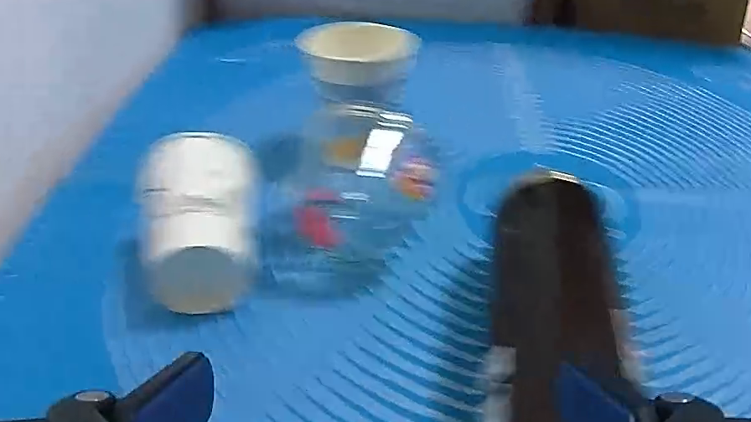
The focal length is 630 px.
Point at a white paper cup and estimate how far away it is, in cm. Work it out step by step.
Pixel: (198, 179)
Endpoints: (140, 223), (253, 223)
Size in pixels = 253 − 140 = 113 px
Actual size ≈ 6.0 cm
Distance from the camera = focal length × actual size / size in pixels = 630 × 6.0 / 113 = 33.5 cm
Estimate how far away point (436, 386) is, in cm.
28.2
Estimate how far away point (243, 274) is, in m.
0.305
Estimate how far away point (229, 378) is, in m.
0.284
